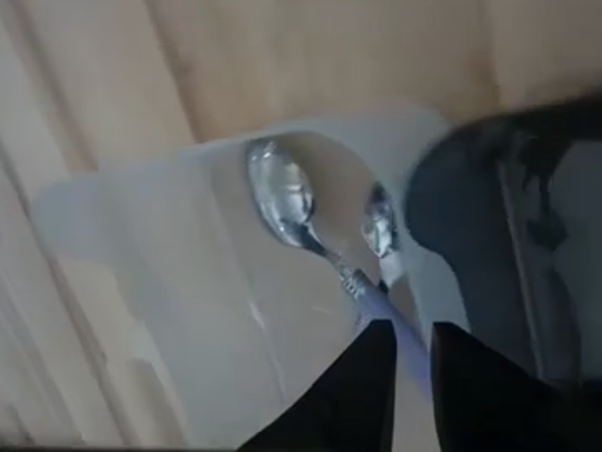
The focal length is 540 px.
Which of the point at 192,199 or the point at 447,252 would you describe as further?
the point at 192,199

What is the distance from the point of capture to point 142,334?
327 mm

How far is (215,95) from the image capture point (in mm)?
239

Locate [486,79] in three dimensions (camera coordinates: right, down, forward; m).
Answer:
(0.063, -0.050, 0.181)

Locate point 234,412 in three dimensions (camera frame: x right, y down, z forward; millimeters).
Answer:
(-38, 109, 315)

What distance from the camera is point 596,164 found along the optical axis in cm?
16.4

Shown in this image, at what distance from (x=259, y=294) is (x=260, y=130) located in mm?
82

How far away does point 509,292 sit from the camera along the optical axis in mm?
195

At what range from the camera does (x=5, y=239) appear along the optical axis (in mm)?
355

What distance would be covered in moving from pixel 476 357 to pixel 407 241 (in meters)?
0.135

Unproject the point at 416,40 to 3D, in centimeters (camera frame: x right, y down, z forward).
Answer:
(4.0, -6.4, 18.8)

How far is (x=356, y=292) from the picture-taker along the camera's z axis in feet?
0.789

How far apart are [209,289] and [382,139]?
5.07 inches

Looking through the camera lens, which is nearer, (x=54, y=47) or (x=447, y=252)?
(x=447, y=252)

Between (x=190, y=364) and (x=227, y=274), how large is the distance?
2.93 inches

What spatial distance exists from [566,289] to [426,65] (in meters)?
0.094

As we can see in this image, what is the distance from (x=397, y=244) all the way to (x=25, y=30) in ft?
0.671

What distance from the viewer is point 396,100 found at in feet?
0.655

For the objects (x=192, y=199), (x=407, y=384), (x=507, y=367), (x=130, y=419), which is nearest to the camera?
(x=507, y=367)

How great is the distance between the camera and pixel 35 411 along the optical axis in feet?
1.400

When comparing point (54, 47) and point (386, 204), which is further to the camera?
point (54, 47)

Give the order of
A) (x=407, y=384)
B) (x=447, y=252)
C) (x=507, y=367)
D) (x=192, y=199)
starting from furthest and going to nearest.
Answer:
1. (x=192, y=199)
2. (x=407, y=384)
3. (x=447, y=252)
4. (x=507, y=367)

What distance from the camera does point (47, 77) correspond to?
284mm
